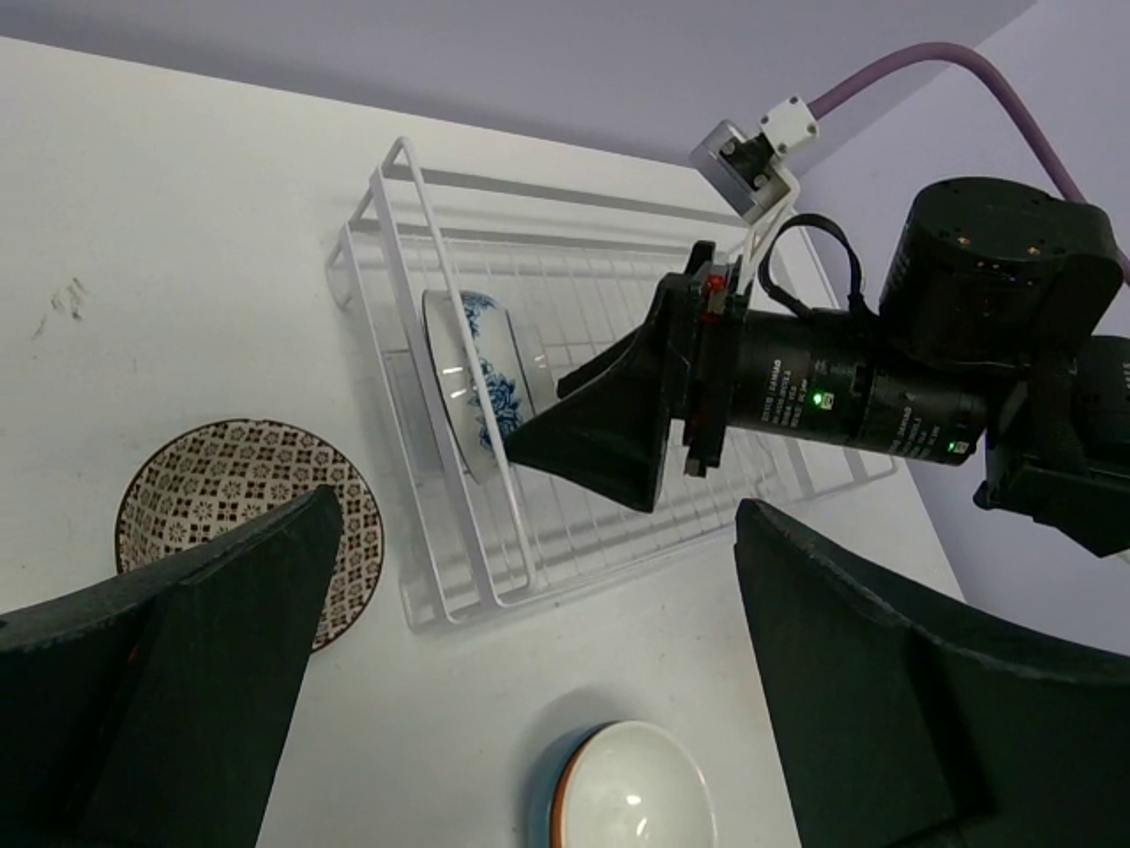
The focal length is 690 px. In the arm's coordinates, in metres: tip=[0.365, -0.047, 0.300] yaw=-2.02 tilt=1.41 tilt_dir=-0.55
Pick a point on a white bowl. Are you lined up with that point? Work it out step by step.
White bowl: pixel (632, 787)
Going straight down, the gripper lands at: (238, 675)
Gap right in the picture ≈ 0.247 m
Gap up in the picture ≈ -0.045 m
Picture right, in the arm's axes = (cos(yaw), sin(yaw)) = (cos(-2.02), sin(-2.02)) = (-0.434, -0.901)
Picture up, in the arm's axes = (-sin(yaw), cos(yaw)) = (0.901, -0.434)
Move = gap right * picture right + gap up * picture up = 0.247 * (-0.434, -0.901) + (-0.045) * (0.901, -0.434) = (-0.148, -0.203) m
Target = tip + move = (0.365, -0.047) + (-0.148, -0.203) = (0.217, -0.250) m
Length of the move = sqrt((-0.148)^2 + (-0.203)^2) = 0.251 m
Lined up (within 0.02 m)? 0.251 >= 0.02, so no
